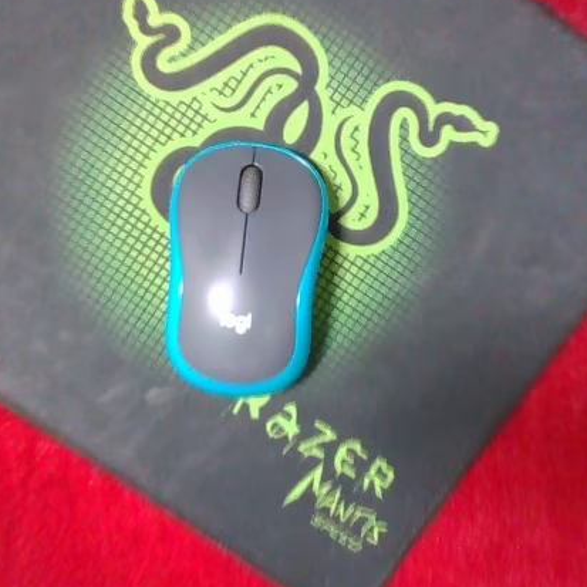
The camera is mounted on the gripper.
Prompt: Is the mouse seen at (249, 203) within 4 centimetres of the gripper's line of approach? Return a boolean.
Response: True

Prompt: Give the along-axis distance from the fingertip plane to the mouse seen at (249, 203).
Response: 19.6 centimetres

